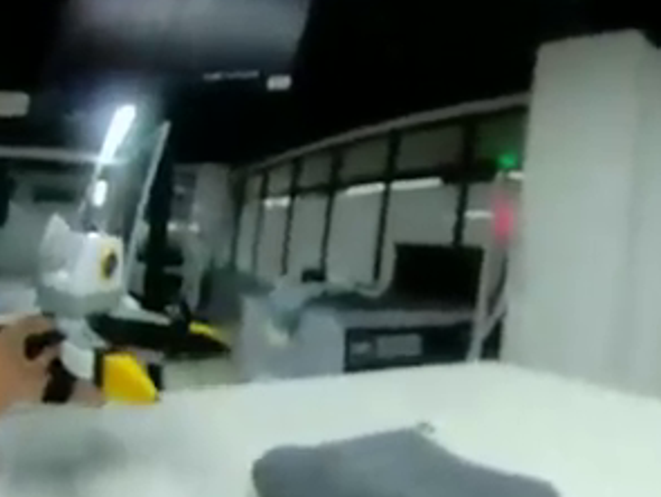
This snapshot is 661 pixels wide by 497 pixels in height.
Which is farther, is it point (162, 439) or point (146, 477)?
point (162, 439)

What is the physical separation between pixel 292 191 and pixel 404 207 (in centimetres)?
180.8

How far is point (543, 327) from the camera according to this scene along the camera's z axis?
8.494 feet

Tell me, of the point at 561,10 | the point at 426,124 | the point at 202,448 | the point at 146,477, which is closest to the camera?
the point at 146,477

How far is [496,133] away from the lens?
12.144ft

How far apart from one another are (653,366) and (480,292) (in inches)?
44.66

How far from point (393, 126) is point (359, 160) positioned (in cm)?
54.9

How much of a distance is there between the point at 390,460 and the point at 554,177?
264.9 cm

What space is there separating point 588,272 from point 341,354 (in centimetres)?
144.7

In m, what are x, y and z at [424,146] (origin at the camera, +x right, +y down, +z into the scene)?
(0.820, -0.948, 4.288)

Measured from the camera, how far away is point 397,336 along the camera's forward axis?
2469 mm

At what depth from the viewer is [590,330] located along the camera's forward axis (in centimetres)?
235.7

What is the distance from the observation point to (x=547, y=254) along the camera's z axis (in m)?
2.593

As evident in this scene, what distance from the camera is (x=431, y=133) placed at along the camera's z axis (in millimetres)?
4246

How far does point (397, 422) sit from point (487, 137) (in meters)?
3.561

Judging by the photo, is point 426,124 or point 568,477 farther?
point 426,124

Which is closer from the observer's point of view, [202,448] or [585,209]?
[202,448]

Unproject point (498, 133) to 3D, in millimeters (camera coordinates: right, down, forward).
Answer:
(1314, -982, 3677)

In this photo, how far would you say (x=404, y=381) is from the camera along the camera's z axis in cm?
85.5

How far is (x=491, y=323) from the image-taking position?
275.9cm

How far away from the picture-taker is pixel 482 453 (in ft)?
1.611

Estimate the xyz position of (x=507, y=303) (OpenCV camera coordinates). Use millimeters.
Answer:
(1094, 336, 2789)

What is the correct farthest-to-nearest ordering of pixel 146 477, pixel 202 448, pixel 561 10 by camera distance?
1. pixel 561 10
2. pixel 202 448
3. pixel 146 477
